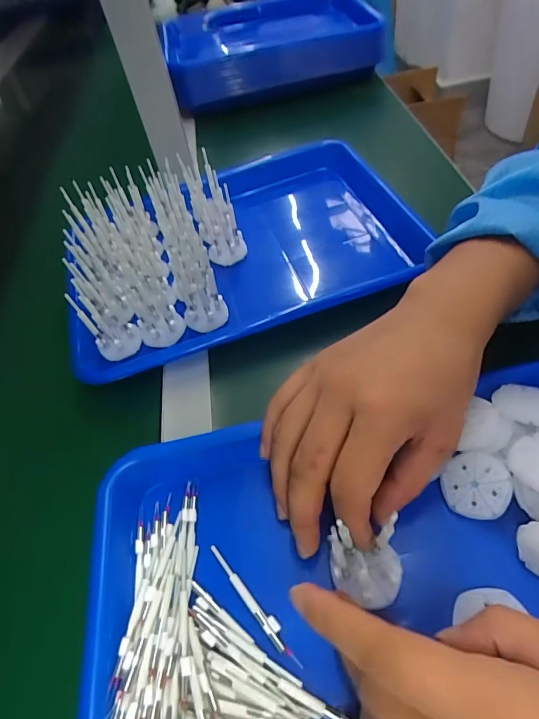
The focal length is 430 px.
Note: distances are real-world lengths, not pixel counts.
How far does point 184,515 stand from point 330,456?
0.11m

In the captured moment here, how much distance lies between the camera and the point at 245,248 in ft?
1.43

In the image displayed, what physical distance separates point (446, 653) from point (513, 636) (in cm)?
3.9

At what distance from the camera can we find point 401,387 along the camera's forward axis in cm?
22.9

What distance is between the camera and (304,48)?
60.7 cm

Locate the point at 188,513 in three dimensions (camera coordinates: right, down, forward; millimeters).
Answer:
(-52, 99, 279)

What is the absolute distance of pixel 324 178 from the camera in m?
0.51

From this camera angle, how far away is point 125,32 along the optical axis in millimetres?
401

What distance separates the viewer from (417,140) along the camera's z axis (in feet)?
2.36

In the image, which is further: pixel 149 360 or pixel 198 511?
pixel 149 360

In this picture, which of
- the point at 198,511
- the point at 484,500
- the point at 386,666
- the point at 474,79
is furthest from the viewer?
the point at 474,79

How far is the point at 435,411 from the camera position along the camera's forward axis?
0.758ft

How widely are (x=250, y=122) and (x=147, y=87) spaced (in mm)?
256

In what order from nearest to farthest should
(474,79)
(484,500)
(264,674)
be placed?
(264,674), (484,500), (474,79)

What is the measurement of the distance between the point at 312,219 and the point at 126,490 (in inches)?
13.31

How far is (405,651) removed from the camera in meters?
0.17

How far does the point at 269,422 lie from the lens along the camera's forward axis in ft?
0.90

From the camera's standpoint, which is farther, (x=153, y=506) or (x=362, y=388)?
(x=153, y=506)

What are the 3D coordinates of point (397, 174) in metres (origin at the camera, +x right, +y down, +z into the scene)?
(0.217, -0.313, 0.734)

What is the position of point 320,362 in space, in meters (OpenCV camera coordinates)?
(0.031, 0.002, 0.269)

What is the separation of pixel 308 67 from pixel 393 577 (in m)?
0.67

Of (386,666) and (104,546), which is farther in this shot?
(104,546)

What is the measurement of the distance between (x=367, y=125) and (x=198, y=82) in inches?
10.08
